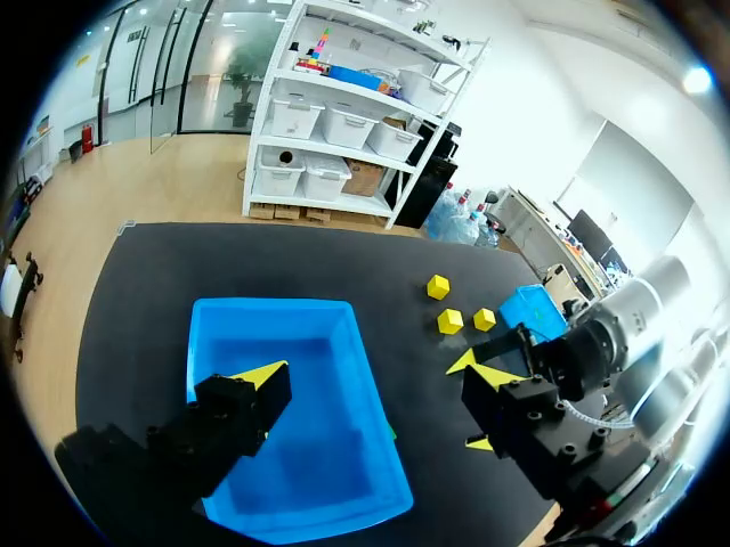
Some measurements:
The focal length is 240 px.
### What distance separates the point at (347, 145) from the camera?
129.4 cm.

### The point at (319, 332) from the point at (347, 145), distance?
134.3 cm.

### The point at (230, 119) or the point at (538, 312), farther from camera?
The point at (230, 119).

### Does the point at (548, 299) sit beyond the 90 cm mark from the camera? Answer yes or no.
No.

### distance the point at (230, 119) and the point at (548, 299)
327.9 cm.

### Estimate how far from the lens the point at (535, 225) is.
279.5 cm.

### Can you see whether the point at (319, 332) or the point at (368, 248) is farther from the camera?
The point at (368, 248).

